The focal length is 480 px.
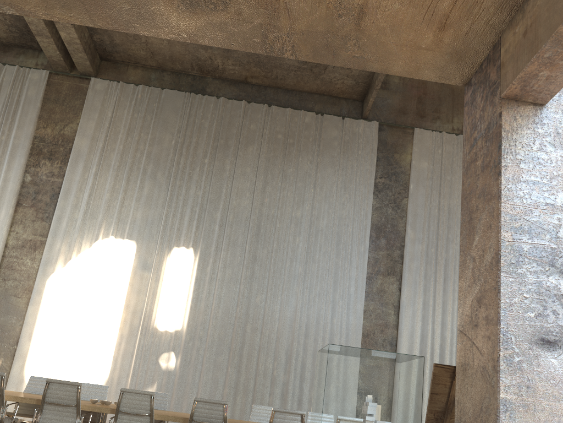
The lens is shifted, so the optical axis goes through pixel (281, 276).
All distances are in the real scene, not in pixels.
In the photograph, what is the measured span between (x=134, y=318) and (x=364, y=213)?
617cm

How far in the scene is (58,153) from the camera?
12232mm

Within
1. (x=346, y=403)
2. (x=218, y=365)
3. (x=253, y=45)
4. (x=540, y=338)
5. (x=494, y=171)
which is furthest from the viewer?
(x=346, y=403)

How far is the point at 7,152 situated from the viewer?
1198 centimetres

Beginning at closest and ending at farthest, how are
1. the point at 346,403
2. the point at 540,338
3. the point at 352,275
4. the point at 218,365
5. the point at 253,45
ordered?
the point at 540,338, the point at 253,45, the point at 218,365, the point at 352,275, the point at 346,403

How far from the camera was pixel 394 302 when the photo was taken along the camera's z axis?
39.1 ft

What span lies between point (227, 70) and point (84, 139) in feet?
13.4

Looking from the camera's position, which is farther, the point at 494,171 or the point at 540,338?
the point at 494,171

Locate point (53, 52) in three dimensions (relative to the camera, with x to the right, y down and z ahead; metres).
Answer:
(-5.69, -5.61, 12.06)

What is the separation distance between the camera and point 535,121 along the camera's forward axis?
339 centimetres

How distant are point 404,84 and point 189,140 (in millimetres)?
6204

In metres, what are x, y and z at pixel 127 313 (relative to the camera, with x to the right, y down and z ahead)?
(-3.57, 0.85, 11.21)

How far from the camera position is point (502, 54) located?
11.4 feet

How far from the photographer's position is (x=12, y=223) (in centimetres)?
1169

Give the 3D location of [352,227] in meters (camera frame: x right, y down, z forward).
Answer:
(1.78, -1.24, 12.18)

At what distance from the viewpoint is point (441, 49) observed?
3.75 metres

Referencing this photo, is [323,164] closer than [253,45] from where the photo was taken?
No

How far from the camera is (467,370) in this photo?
3344 millimetres

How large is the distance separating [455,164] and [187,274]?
7.56 m

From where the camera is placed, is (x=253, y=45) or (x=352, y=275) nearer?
(x=253, y=45)

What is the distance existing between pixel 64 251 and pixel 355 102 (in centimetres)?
851

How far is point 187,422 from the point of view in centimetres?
602

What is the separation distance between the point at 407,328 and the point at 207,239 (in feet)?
17.4
